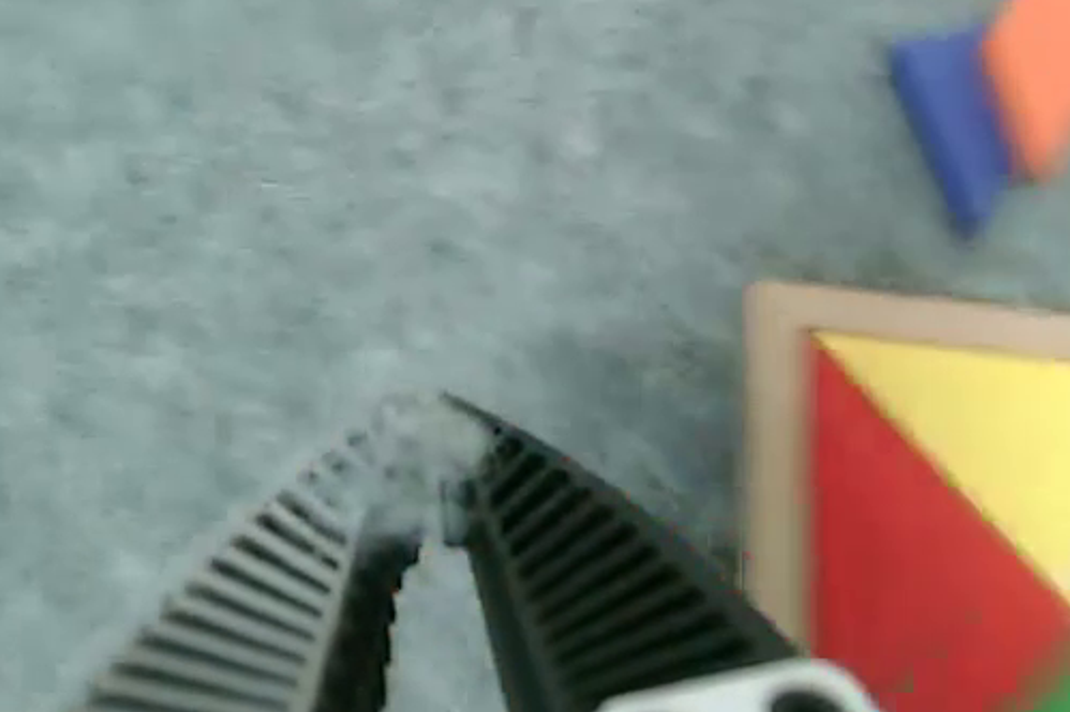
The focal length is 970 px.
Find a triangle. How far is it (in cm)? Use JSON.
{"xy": [929, 603], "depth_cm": 16.7}
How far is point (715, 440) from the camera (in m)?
0.183
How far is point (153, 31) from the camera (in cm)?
20.4
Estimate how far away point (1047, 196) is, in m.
0.208
